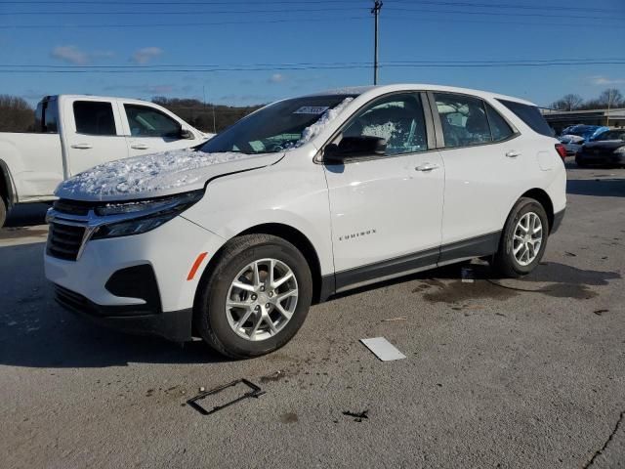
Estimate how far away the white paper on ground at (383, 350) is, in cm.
362.9
